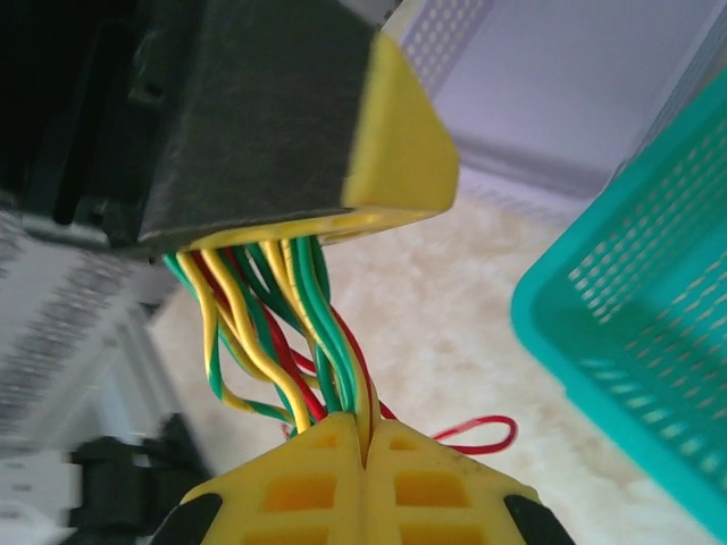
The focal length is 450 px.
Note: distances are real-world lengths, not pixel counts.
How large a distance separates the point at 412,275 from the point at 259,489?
14.70 inches

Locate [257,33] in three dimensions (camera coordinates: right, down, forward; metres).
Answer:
(-0.019, -0.044, 0.080)

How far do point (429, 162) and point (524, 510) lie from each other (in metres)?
0.07

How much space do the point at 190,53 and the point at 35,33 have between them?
0.076 feet

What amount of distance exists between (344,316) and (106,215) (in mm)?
383

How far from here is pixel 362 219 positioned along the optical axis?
9.6 cm

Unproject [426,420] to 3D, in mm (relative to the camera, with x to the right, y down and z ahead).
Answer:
(53, 121, 376)

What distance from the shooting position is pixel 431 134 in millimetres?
98

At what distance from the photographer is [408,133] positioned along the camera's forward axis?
92mm

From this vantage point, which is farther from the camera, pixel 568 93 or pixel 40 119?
pixel 568 93

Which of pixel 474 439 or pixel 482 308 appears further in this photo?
pixel 482 308

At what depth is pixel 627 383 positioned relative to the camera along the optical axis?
0.916ft

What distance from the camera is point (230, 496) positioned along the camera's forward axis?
64 mm

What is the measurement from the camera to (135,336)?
648 mm

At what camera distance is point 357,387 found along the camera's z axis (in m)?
0.09

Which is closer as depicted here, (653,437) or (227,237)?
(227,237)

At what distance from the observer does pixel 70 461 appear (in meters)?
0.37
